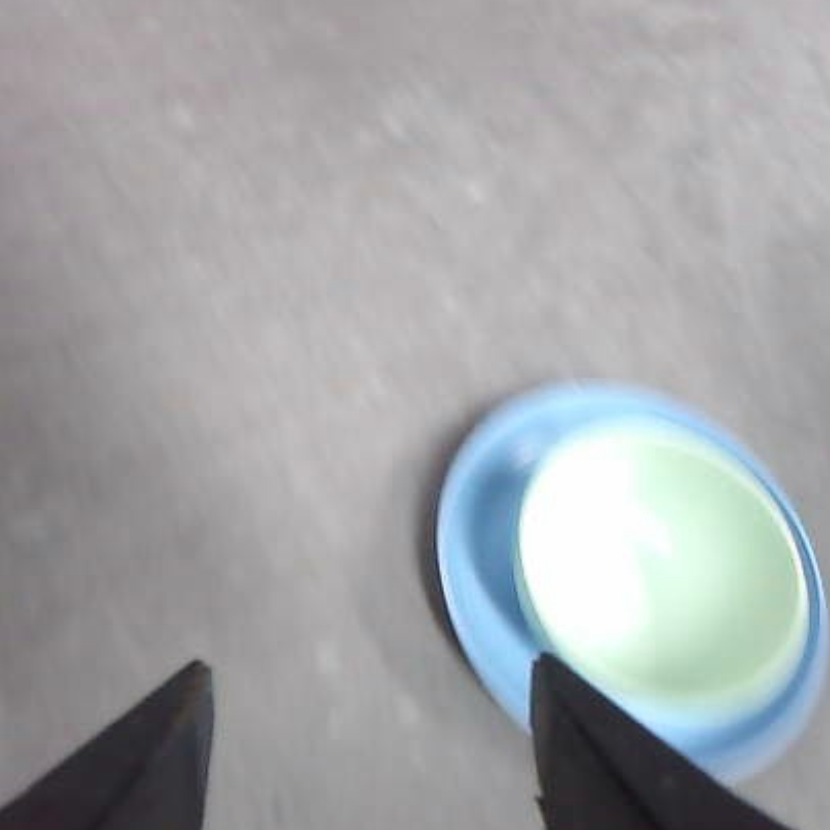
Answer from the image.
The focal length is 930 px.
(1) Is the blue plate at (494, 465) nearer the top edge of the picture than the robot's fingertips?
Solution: Yes.
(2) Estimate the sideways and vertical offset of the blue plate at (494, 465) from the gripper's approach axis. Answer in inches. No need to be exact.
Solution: Right by 2 inches and down by 4 inches.
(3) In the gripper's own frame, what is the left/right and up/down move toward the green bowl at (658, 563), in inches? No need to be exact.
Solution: Right by 6 inches and down by 6 inches.
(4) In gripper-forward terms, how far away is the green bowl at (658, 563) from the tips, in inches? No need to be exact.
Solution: About 13 inches.
